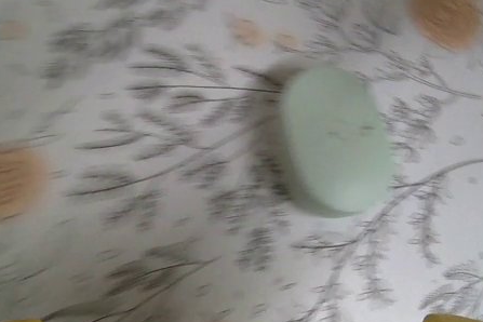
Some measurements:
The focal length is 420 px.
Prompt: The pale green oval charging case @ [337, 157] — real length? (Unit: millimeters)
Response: It's 58 mm long.

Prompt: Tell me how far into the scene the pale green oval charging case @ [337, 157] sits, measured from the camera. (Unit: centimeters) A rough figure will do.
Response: Depth: 15 cm.

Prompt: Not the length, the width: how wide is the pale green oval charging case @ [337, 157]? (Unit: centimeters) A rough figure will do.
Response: My estimate is 4 cm.

